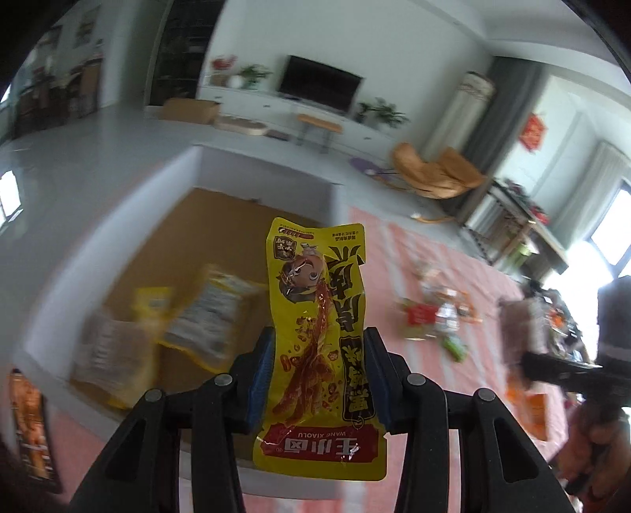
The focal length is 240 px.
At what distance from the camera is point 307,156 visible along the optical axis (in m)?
2.09

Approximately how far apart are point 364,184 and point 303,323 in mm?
2150

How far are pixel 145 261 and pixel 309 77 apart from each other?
269.6 centimetres

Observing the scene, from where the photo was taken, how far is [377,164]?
248.8 centimetres

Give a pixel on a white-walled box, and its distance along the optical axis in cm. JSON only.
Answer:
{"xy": [272, 174], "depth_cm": 43.6}

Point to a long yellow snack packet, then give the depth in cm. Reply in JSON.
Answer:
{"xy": [320, 315], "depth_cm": 11.7}

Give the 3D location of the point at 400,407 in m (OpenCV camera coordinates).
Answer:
(0.027, 0.045, 0.068)

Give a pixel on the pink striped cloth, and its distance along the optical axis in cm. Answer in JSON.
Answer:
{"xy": [426, 253], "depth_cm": 61.0}

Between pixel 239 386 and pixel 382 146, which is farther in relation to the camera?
pixel 382 146

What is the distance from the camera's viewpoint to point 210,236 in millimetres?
384

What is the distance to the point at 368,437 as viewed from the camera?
0.08 m

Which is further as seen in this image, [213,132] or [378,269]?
[213,132]

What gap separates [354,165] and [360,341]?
249.5 cm

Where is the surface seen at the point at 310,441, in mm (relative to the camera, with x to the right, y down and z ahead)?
(-4, 70, 83)

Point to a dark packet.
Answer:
[34, 426]

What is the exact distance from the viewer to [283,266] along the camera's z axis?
12.9 cm

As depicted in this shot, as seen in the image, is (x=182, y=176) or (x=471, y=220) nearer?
(x=182, y=176)

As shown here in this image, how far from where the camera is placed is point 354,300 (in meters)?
0.12

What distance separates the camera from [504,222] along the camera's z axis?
1.76 m

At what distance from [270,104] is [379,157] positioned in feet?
4.39

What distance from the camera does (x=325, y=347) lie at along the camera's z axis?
4.29 inches
